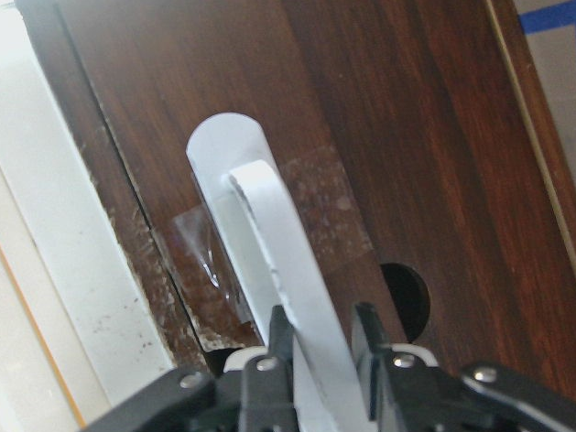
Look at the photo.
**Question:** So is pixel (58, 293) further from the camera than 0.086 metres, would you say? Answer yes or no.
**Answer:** yes

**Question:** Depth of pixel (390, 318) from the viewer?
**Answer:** 0.185 metres

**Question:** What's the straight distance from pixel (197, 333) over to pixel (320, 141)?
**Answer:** 0.091 metres

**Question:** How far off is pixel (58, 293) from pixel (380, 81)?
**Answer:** 0.156 metres

